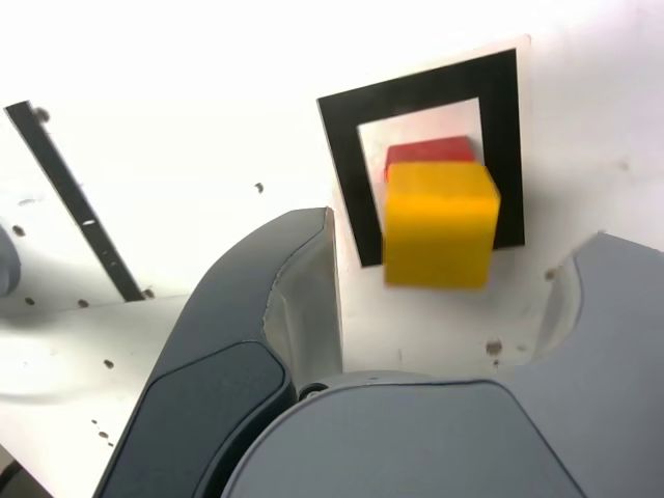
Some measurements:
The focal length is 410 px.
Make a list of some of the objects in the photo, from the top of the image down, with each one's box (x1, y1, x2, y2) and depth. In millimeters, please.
red cube: [384, 136, 475, 182], 200 mm
yellow cube: [383, 162, 500, 288], 147 mm

